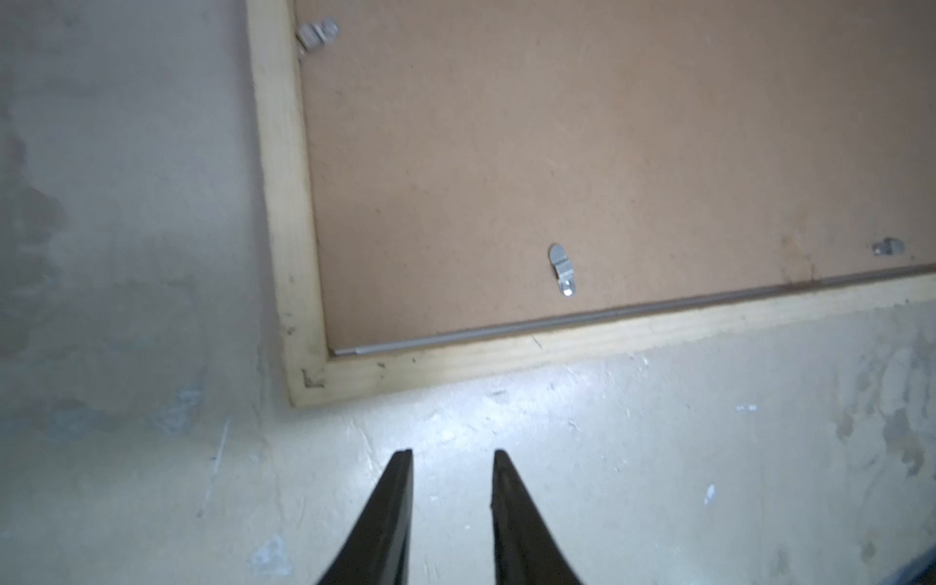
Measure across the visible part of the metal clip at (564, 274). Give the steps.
Real size ≈ 2.6 cm
Edge pixels: (554, 243), (571, 295)
Apparent size = √((571 - 554)² + (295 - 243)²) = 55 px
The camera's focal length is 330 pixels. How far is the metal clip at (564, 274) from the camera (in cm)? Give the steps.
Distance from the camera = focal length · real size / apparent size = 330 · 2.6 / 55 = 15.6 cm
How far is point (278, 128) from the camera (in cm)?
13.4
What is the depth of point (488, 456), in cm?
15.7
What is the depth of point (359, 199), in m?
0.143
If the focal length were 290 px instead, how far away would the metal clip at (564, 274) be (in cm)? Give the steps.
Distance from the camera = focal length · real size / apparent size = 290 · 2.6 / 55 = 13.7 cm
